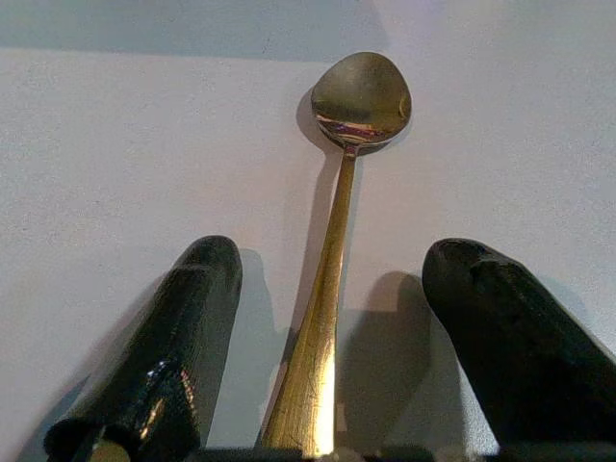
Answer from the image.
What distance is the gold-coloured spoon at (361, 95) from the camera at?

0.146 meters

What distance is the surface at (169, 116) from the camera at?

0.149 meters

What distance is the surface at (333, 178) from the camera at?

0.136 meters

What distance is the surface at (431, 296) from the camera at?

0.095 meters

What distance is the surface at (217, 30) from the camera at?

0.197 meters

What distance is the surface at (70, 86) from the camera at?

0.158 meters

